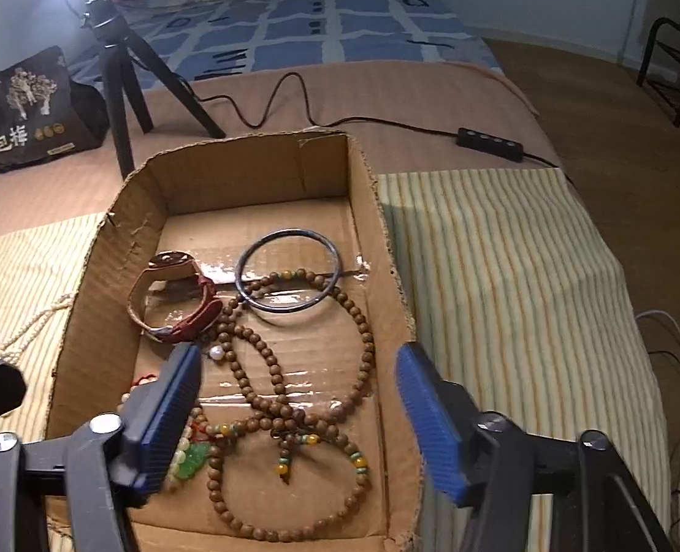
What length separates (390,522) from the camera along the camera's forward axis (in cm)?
15.9

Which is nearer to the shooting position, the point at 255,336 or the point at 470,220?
the point at 255,336

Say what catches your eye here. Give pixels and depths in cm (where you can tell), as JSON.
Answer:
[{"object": "long brown bead string", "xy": [300, 413]}, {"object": "single pearl", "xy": [216, 351], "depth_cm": 21.9}, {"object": "red-strap watch", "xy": [174, 296], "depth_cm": 24.8}, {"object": "black tripod", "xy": [126, 88]}, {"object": "shallow cardboard box", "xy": [92, 284], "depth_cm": 19.6}, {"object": "black snack bag", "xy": [28, 113], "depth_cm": 32.8}]

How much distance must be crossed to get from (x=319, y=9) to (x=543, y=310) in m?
0.772

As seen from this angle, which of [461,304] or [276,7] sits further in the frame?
[276,7]

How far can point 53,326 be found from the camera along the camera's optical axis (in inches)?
9.42

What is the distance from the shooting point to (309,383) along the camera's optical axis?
212 millimetres

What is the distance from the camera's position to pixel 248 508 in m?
0.167

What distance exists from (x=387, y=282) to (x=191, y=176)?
0.177m

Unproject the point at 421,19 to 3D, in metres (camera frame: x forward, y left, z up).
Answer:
(0.623, -0.180, 0.509)

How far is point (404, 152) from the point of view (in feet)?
1.107

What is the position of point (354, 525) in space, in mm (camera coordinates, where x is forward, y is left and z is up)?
(162, -11, -127)

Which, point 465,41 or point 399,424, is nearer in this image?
point 399,424

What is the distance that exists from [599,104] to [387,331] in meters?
1.391

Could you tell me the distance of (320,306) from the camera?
0.240 meters

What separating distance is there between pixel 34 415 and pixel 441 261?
12.57 inches

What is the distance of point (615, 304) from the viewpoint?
0.767 ft

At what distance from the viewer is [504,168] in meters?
0.322
